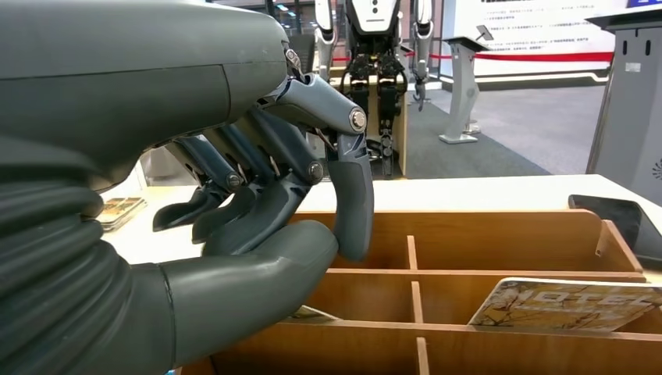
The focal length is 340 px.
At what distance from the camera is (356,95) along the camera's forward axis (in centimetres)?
204.4
